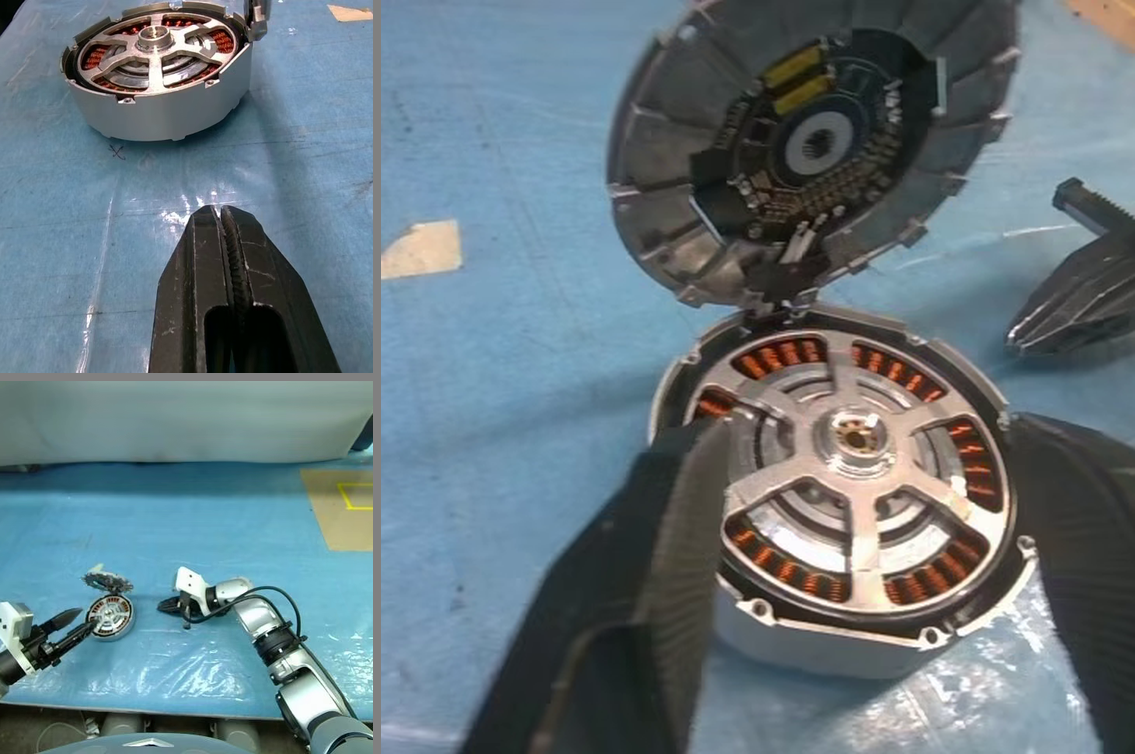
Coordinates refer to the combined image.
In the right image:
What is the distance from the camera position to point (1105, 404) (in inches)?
8.94

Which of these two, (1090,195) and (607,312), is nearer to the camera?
(607,312)

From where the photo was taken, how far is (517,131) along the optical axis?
0.822 ft

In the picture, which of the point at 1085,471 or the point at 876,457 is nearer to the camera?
the point at 1085,471

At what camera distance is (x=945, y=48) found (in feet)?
0.392

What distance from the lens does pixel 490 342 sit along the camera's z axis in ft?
0.600

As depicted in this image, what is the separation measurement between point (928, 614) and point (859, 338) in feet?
0.254

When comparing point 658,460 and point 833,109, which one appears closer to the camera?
point 658,460

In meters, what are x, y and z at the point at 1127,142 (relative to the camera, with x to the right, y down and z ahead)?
(0.247, -0.158, 0.393)

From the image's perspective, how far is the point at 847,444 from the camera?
0.147m

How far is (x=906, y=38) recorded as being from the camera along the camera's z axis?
116 millimetres

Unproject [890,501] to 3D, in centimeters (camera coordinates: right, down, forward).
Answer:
(3.1, 2.9, 14.2)

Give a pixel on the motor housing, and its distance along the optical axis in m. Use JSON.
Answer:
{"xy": [817, 643], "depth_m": 0.123}

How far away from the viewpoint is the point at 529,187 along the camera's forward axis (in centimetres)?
23.0

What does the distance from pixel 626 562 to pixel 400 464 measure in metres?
0.111

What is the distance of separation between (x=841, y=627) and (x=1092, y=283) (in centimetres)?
15.6

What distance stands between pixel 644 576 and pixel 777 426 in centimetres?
8.7

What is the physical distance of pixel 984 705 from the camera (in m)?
0.148
